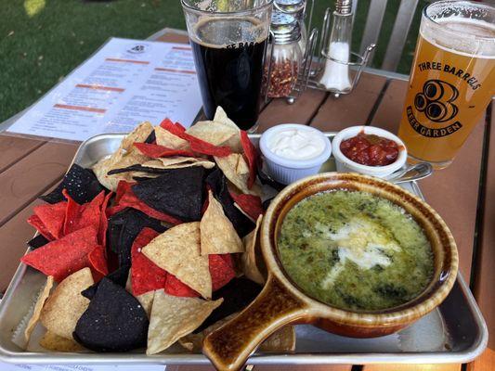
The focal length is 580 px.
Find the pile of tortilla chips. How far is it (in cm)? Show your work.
Pixel: (151, 243)
Edge pixels: (27, 341), (255, 150)
Span in the image = √((255 - 27)² + (341 - 150)²) = 297 px
Actual span ≈ 26.9 cm
Depth = focal length · actual span / span in the image = 580 · 26.9 / 297 = 52.5 cm
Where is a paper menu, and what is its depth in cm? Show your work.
Pixel: (119, 92)
Edge pixels: (7, 129), (193, 70)
Span in the image = √((193 - 7)² + (129 - 70)²) = 195 px
Actual span ≈ 27.3 cm
Depth = focal length · actual span / span in the image = 580 · 27.3 / 195 = 81.2 cm
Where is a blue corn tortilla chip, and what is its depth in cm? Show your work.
Pixel: (112, 321)
Edge pixels: (74, 339), (142, 307)
Span in the image = √((142 - 74)² + (339 - 307)²) = 75 px
Actual span ≈ 6.2 cm
Depth = focal length · actual span / span in the image = 580 · 6.2 / 75 = 47.9 cm
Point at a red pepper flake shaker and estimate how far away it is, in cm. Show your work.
Pixel: (282, 56)
Edge pixels: (278, 97), (286, 14)
Span in the image = √((286 - 278)² + (97 - 14)²) = 83 px
Actual span ≈ 10.8 cm
Depth = focal length · actual span / span in the image = 580 · 10.8 / 83 = 75.5 cm
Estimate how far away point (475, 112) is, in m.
0.61
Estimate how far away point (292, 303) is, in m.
0.45
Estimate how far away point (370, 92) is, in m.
0.81
